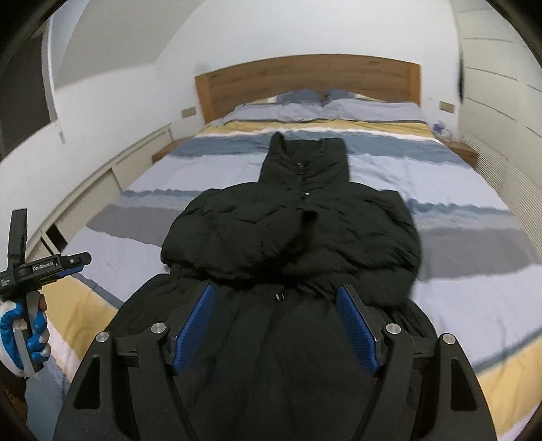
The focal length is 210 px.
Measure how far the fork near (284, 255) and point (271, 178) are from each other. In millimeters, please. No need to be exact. fork not visible
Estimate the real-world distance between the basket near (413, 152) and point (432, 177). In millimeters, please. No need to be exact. no basket in view
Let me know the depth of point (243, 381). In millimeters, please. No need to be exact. 183
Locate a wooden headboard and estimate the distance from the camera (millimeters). (305, 81), 1267 millimetres
